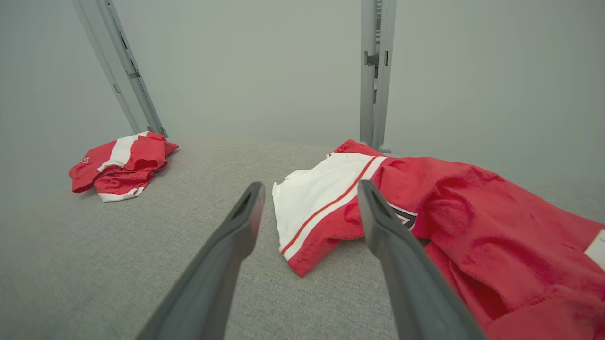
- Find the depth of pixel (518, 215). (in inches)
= 7.3
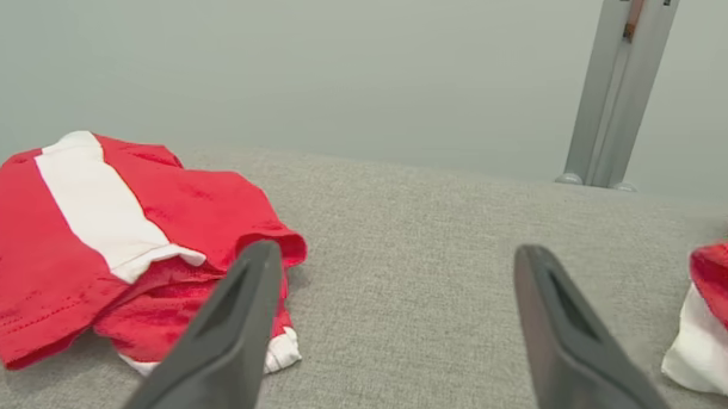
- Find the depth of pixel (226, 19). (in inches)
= 29.8
